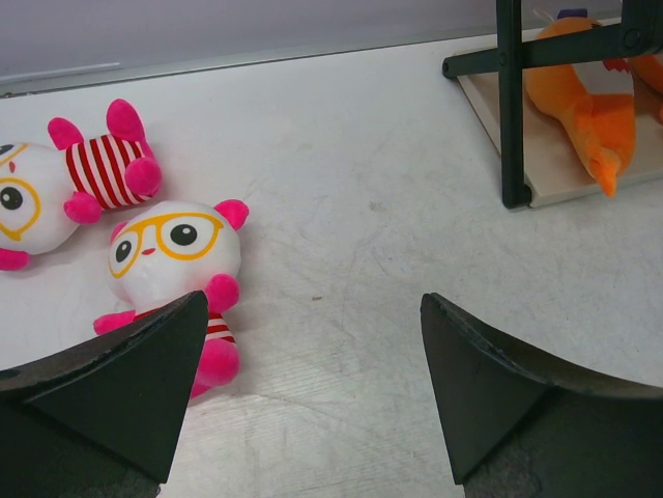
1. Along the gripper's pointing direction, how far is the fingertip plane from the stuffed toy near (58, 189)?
21.0 centimeters
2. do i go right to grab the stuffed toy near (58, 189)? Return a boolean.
false
